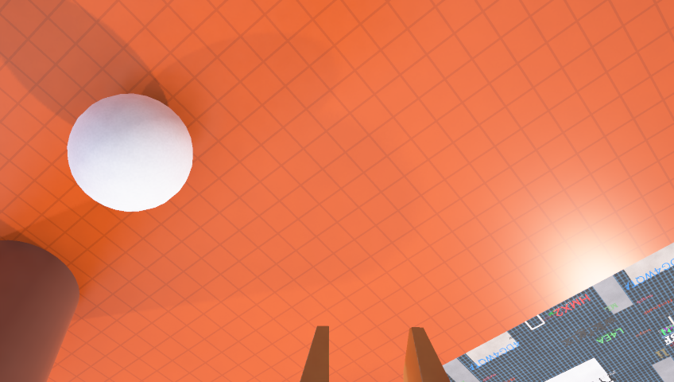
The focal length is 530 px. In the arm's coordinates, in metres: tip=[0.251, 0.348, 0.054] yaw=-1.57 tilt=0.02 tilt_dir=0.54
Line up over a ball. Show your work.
Ball: pixel (129, 152)
Where the gripper would land: (352, 116)
Offset right in the image ≈ -0.069 m
Offset up in the image ≈ 0.002 m
Image right, in the arm's axes = (cos(yaw), sin(yaw)) = (cos(-1.57), sin(-1.57)) = (0.001, -1.000)
Image up, in the arm's axes = (-sin(yaw), cos(yaw)) = (1.000, 0.001)
Move = offset right × image right + offset up × image up = -0.069 × (0.001, -1.000) + 0.002 × (1.000, 0.001) = (0.002, 0.069) m
New position = tip + move = (0.251, 0.348) + (0.002, 0.069) = (0.253, 0.417) m
Distance to move = √(0.002² + 0.069²) = 0.069 m
Lined up before moving (within 0.02 m)? 0.069 ≥ 0.02, so no
